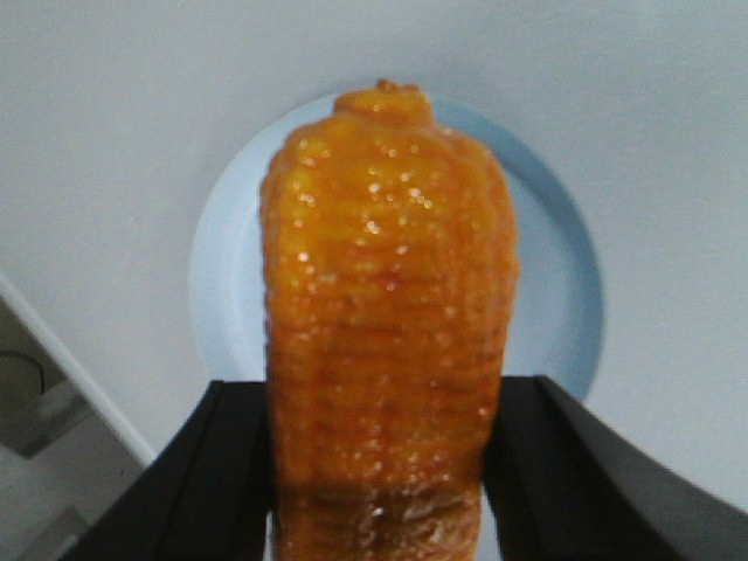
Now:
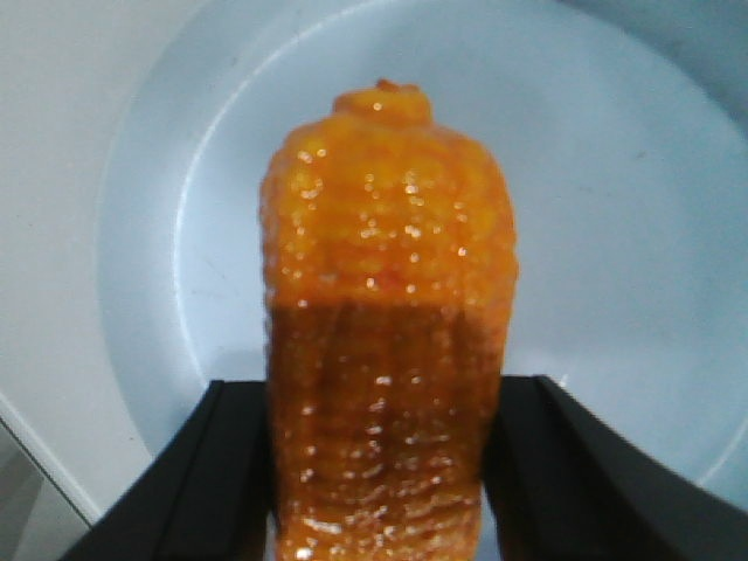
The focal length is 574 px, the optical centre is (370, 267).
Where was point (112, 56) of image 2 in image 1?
[191, 171]
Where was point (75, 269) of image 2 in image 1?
[160, 298]
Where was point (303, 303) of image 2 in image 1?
moved
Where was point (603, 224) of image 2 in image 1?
hidden
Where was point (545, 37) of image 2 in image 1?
hidden
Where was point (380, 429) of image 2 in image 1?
moved
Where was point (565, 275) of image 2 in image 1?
hidden
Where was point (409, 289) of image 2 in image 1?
moved
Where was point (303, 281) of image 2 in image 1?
moved
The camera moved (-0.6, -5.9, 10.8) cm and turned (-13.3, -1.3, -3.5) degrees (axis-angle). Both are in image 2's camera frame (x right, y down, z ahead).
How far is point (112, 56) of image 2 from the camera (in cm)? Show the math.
Same point in image 1: (191, 171)
Lens distortion: small
With the camera's turn undone = (191, 171) rotated by (13.3, 1.3, 3.5) degrees = (204, 16)
Parallax in x = 204 - 112 = 92 px
Pixels from centre = 204 - 370 = -166 px
Depth = (focal length * move right - pixels from centre * move ahead) / parallax = (574 * (-0.6) - (-166) * 10.8) / 92 = (-344.4 - (-1792.8)) / 92 = 1448.4 / 92 = 15.7 cm
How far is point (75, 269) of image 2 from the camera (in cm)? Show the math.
Same point in image 1: (160, 298)
Lens distortion: small
With the camera's turn undone = (160, 298) rotated by (13.3, 1.3, 3.5) degrees = (174, 151)
Parallax in y = 151 - 269 = -118 px
Pixels from centre = 151 - 267 = -116 px
Depth = (focal length * move down - pixels from centre * move ahead) / parallax = (574 * (-5.9) - (-116) * 10.8) / (-118) = (-3386.6 - (-1252.8)) / (-118) = -2133.8 / (-118) = 18.1 cm
